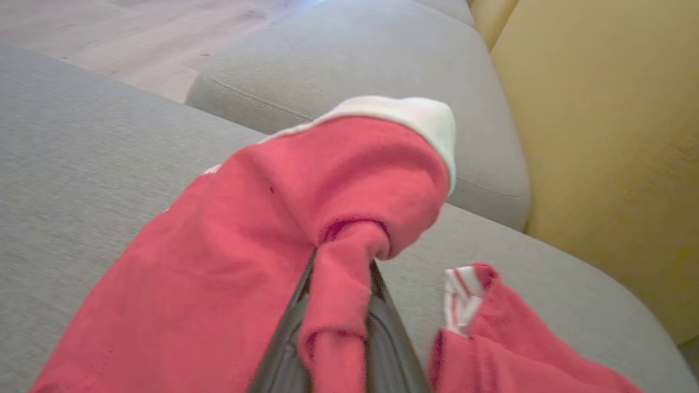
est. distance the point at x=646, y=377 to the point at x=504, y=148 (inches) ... 14.5
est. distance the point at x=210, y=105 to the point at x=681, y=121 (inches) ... 22.4
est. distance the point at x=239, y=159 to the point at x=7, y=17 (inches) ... 65.7
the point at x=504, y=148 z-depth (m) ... 0.529
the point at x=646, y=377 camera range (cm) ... 23.0
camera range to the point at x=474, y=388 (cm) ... 14.4
